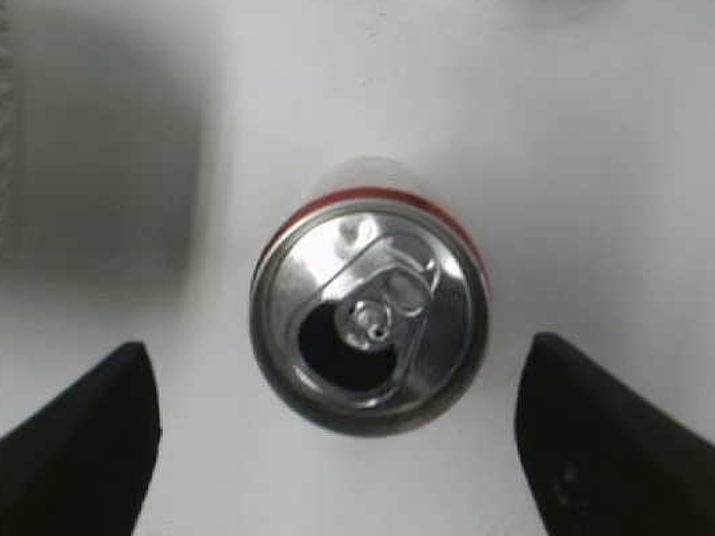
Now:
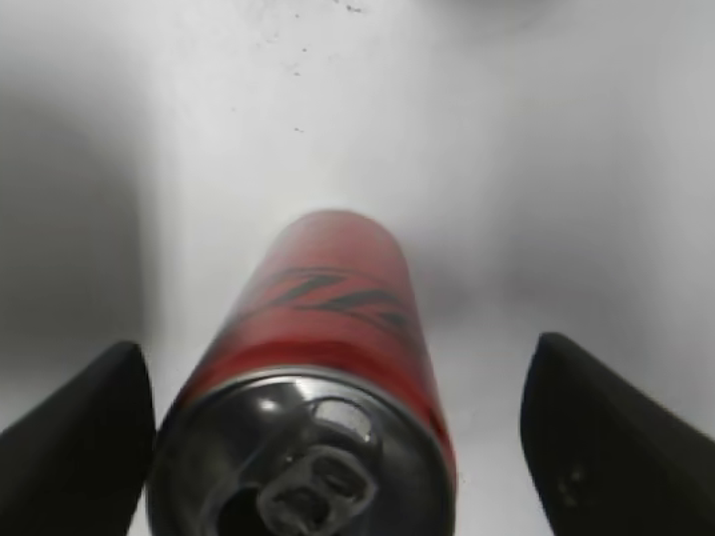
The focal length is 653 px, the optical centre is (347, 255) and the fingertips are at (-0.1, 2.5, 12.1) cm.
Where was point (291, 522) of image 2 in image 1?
[359, 330]
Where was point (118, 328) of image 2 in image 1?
[166, 245]
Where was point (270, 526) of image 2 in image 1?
[341, 334]
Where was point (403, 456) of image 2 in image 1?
[454, 285]
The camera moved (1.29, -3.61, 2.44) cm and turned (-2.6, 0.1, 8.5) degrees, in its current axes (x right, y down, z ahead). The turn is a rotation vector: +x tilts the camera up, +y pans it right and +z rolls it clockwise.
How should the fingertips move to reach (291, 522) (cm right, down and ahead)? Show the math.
In image 1: (359, 330)
Lens distortion: small
Without the rotation = (359, 330) rotated by (2.6, -0.1, -8.5) degrees = (367, 298)
Disparity in y = 298 - 522 = -224 px
Pixels from centre = 298 - 255 = 43 px
Depth = (focal length · move down - pixels from centre · move ahead) / disparity = (653 · (-3.61) - 43 · 2.44) / (-224) = (-2357.33 - 104.92) / (-224) = -2462.25 / (-224) = 11.0 cm
Right of the camera = (x - centre x) · depth / focal length = (291 - 347) · 11.0 / 653 = -0.9 cm
Down from the camera = (y - centre y) · depth / focal length = (522 - 255) · 11.0 / 653 = 4.5 cm
From the fingertips = (right, down, depth) - fingertips = (-0.9, 4.5, 11.0) - (-0.1, 2.5, 12.1) = (-0.8, 2.0, -1.1) cm
Between the fingers? maybe
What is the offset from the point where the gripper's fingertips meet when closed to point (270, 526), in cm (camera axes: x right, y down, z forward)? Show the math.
In image 1: (341, 334)
Lens distortion: small
Without the rotation = (341, 334) rotated by (2.6, -0.1, -8.5) degrees = (349, 304)
Disparity in y = 304 - 526 = -222 px
Pixels from centre = 304 - 255 = 49 px
Depth = (focal length · move down - pixels from centre · move ahead) / disparity = (653 · (-3.61) - 49 · 2.44) / (-222) = (-2357.33 - 119.56) / (-222) = -2476.89 / (-222) = 11.2 cm
Right of the camera = (x - centre x) · depth / focal length = (270 - 347) · 11.2 / 653 = -1.3 cm
Down from the camera = (y - centre y) · depth / focal length = (526 - 255) · 11.2 / 653 = 4.6 cm
From the fingertips = (right, down, depth) - fingertips = (-1.3, 4.6, 11.2) - (-0.1, 2.5, 12.1) = (-1.2, 2.1, -0.9) cm
Between the fingers? maybe
